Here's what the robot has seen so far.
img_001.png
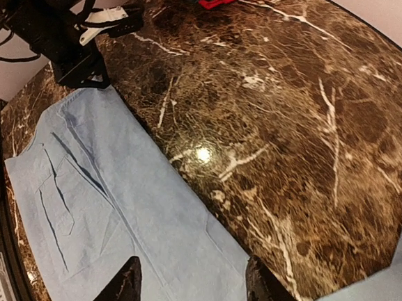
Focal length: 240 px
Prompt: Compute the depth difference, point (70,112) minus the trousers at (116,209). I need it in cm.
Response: around 6.8 centimeters

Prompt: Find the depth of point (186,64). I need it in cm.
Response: around 34.8 centimeters

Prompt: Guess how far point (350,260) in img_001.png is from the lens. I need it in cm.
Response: around 20.2 centimeters

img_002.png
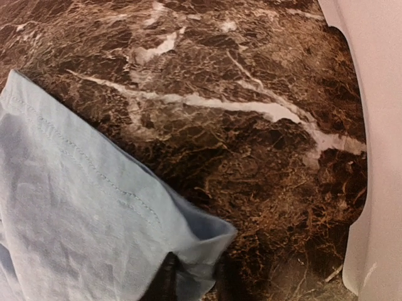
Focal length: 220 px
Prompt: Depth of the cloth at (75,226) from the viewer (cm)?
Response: around 9.0 centimeters

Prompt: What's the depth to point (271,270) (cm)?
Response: around 9.4 centimeters

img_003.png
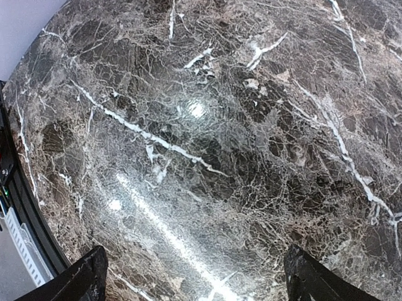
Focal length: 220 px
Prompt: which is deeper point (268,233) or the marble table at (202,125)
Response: the marble table at (202,125)

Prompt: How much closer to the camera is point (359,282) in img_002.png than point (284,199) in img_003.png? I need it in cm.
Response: 11.4 centimeters

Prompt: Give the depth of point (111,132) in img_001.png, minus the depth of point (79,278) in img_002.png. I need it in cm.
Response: 23.3 centimeters

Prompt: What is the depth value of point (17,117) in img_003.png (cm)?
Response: around 33.0 centimeters

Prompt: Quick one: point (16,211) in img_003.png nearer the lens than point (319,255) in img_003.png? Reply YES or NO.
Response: NO

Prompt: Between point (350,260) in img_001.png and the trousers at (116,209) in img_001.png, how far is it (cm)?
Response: around 27.8 centimeters

